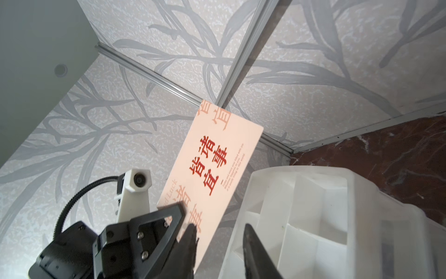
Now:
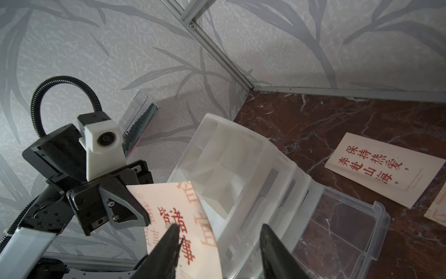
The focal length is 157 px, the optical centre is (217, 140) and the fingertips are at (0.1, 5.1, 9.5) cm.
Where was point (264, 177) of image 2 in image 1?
[376, 234]
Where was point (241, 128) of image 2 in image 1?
[303, 169]
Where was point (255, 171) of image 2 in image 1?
[356, 221]
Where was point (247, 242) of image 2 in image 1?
out of view
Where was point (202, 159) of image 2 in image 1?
[260, 227]
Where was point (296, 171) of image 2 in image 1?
[426, 220]
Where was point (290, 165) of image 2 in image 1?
[408, 210]
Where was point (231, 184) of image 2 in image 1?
[318, 261]
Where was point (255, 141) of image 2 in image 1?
[331, 180]
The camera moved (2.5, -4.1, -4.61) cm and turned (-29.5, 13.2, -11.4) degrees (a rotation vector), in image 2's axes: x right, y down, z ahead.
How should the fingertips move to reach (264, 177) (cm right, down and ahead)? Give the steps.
In image 1: (376, 234)
Lens distortion: small, but non-square pixels can throw off triangulation
Depth by eye ≈ 25.0 cm
Right of the camera ≈ 7.4 cm
Down from the camera ≈ 5.4 cm
From the fingertips = (right, down, depth) − fingertips = (7.4, 5.4, 25.0) − (0.1, 5.1, 9.5) = (7.3, 0.3, 15.5) cm
Would closing now pinch that exact spot? no
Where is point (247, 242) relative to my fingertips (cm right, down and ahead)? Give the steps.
In image 1: out of view, so can't triangulate
Depth by eye ≈ 27.6 cm
Right of the camera ≈ 5.2 cm
Down from the camera ≈ 16.8 cm
From the fingertips = (right, down, depth) − fingertips = (5.2, 16.8, 27.6) − (0.1, 5.1, 9.5) = (5.1, 11.7, 18.1) cm
Would closing now pinch that exact spot? no
